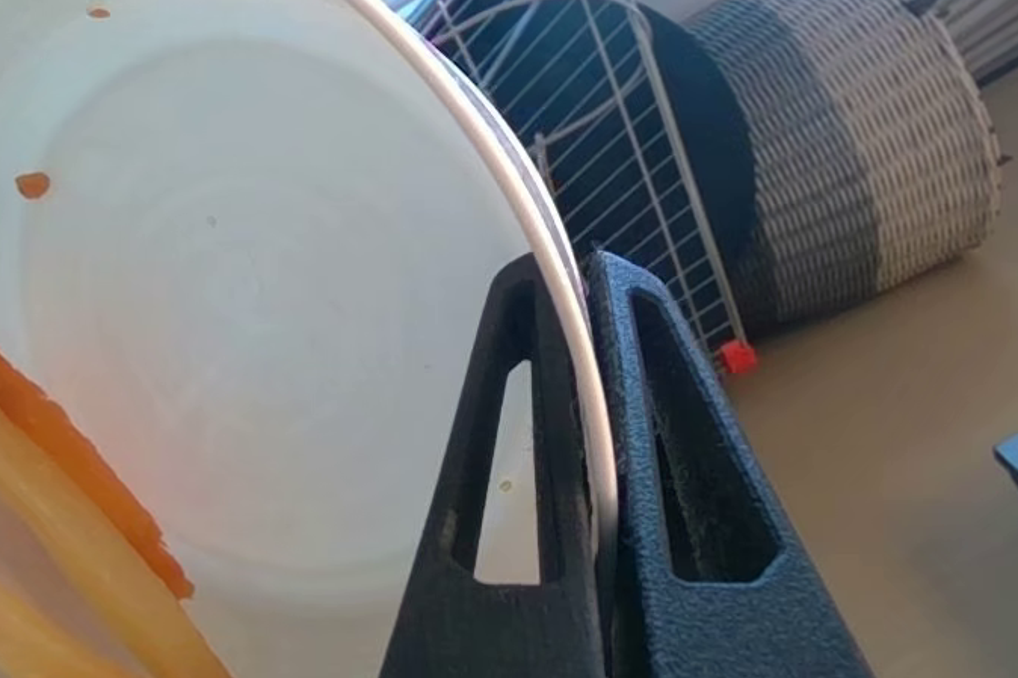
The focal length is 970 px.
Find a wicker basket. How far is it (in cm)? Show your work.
Location: (829, 43)
Endpoints: (752, 142), (977, 95)
Size in the image = √((977 − 752)² + (142 − 95)²) = 230 px
Actual size ≈ 24.0 cm
Distance = focal length × actual size / size in the image = 970 × 24.0 / 230 = 101.2 cm
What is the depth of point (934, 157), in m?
1.02
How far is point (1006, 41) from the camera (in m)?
1.23
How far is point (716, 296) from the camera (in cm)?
105.1
